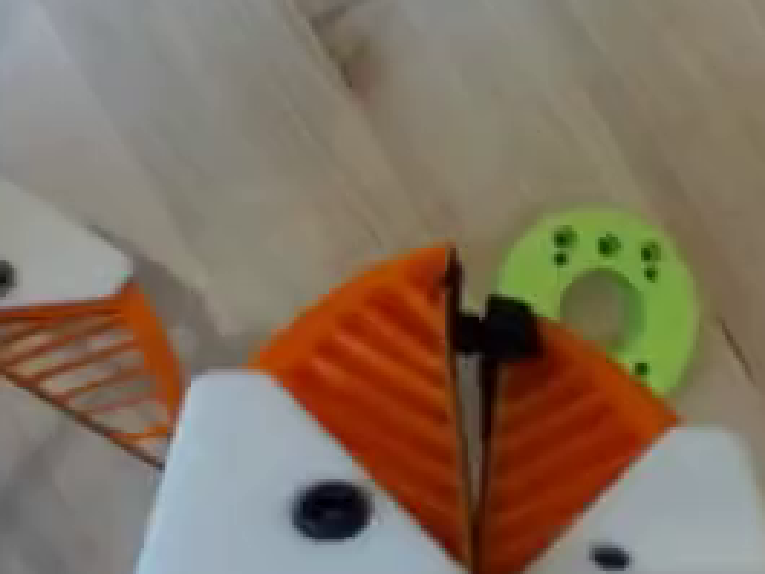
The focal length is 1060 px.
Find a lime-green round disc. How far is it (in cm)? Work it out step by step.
Location: (581, 243)
Endpoints: (529, 229), (697, 336)
Span in the image = √((697 - 529)² + (336 - 229)²) = 199 px
Actual span ≈ 8.5 cm
Distance = focal length · actual span / span in the image = 1060 · 8.5 / 199 = 45.3 cm
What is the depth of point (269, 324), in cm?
43.3
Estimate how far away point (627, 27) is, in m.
0.473
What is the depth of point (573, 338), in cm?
18.5
